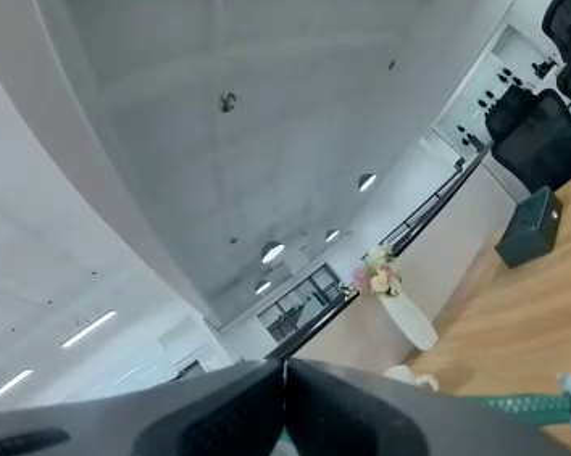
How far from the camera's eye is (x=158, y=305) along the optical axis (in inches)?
189.13

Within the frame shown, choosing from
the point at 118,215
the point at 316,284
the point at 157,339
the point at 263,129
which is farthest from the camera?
the point at 316,284

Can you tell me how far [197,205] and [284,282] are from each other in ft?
13.94

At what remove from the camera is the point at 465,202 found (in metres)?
0.96

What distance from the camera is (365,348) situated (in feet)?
2.01

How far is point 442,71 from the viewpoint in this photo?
4228mm

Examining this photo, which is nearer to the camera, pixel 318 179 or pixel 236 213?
pixel 236 213

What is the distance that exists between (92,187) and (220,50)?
2.16 m

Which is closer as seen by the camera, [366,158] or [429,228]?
[429,228]

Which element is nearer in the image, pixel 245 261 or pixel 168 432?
pixel 168 432

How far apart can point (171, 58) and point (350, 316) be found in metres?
2.77

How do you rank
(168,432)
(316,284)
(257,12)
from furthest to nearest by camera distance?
(316,284)
(257,12)
(168,432)

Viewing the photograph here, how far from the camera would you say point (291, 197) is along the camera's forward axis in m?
5.45

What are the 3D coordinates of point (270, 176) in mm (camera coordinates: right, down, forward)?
(-291, -983, 4561)

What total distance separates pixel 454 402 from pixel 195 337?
5547 millimetres

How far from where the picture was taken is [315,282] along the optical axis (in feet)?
24.07

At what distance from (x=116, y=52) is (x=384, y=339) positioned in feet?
9.26

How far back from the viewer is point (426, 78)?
4.38 metres

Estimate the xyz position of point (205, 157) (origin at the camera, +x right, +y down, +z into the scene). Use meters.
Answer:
(-1.156, -1.037, 3.379)

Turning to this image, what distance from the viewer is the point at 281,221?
5.98 meters

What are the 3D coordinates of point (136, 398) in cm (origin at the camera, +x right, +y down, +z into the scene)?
(-5.1, 5.8, 6.5)

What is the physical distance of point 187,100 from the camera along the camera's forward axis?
2559 mm

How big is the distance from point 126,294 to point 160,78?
4110mm
